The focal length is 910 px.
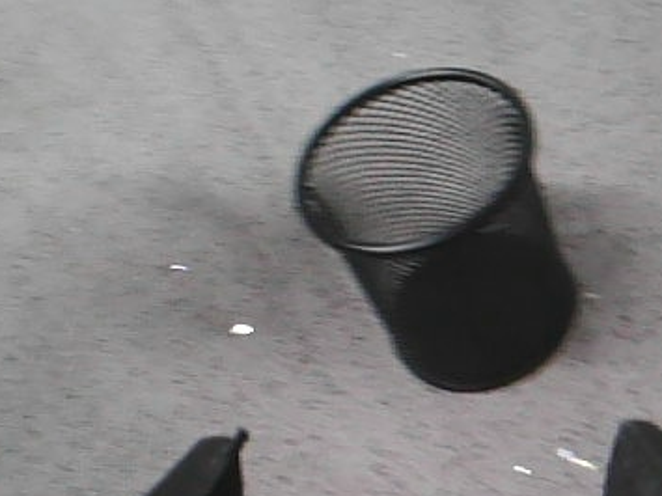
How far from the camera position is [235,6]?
2.022 feet

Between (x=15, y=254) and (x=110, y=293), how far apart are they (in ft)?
0.268

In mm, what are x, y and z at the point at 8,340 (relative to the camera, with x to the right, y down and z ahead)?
(-162, 47, 485)

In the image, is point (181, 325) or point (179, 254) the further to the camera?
point (179, 254)

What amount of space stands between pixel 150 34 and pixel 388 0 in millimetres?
174

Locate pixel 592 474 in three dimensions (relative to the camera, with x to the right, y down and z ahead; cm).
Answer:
(9.3, 8.1, 31.9)

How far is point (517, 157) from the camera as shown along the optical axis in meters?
0.299

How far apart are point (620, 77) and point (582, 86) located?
19 millimetres

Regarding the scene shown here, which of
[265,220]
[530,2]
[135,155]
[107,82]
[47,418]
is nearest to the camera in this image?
[47,418]

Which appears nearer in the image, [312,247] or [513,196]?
[513,196]

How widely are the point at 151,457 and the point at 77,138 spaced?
25.3cm

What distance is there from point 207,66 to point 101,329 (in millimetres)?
197

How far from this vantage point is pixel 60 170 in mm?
567

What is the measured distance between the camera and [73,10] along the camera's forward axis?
0.693 m

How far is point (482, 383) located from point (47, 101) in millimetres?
393

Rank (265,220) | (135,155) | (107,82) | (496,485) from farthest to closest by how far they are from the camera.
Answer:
1. (107,82)
2. (135,155)
3. (265,220)
4. (496,485)

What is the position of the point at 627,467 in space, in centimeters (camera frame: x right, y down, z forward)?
(3.3, 2.4, 9.9)

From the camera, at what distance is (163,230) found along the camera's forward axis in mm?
496

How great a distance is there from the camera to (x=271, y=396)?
1.305ft

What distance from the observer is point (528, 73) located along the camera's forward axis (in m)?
0.468

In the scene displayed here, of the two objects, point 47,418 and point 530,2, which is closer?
point 47,418

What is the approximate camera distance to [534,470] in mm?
328

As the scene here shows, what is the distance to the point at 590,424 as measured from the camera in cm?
33.1
